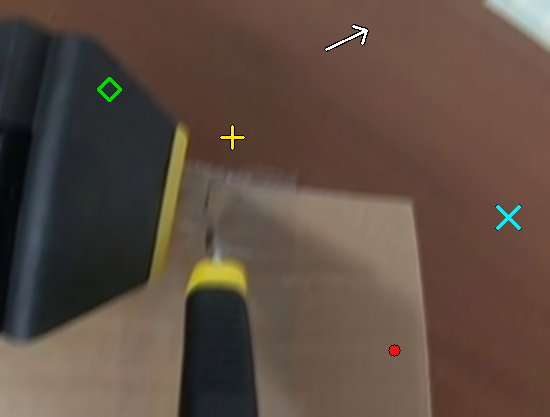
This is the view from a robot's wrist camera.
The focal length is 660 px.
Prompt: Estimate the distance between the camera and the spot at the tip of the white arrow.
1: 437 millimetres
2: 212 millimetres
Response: 1

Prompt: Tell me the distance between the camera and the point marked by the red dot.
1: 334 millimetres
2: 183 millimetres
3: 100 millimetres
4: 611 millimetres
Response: 2

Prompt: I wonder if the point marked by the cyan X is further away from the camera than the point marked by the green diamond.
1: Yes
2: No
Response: 1

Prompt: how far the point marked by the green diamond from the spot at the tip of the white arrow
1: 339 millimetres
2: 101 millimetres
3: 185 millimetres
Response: 1

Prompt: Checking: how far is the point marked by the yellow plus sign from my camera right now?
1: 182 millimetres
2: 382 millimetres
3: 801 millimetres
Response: 2

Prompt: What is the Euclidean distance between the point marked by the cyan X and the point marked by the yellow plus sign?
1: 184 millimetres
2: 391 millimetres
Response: 1

